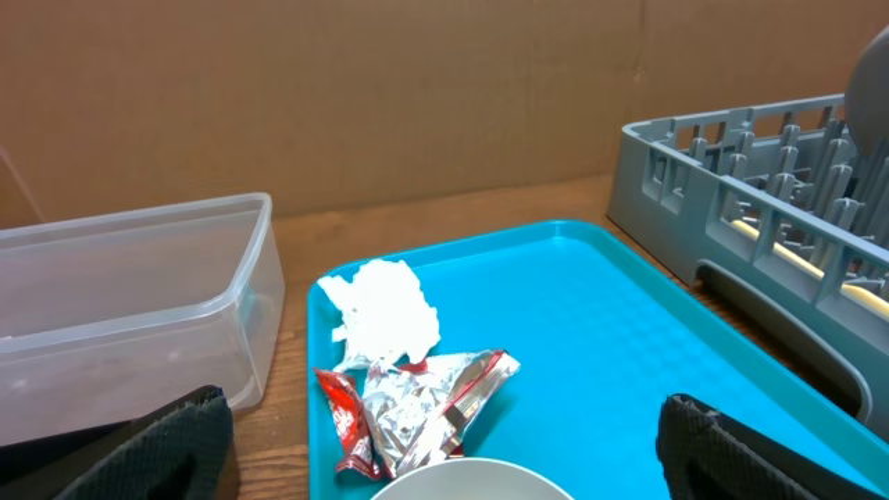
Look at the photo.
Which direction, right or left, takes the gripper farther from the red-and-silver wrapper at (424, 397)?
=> Right.
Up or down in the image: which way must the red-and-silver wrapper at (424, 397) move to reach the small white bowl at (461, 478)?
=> Down.
